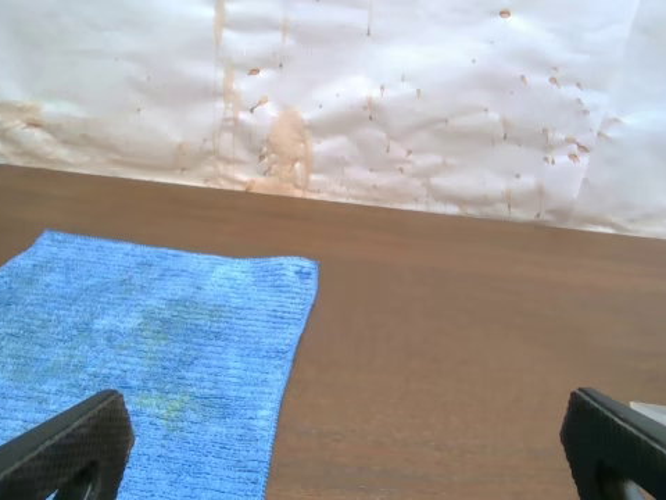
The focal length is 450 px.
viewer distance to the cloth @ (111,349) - 0.341 meters
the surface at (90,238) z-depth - 0.479 meters
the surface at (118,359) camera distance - 0.334 meters
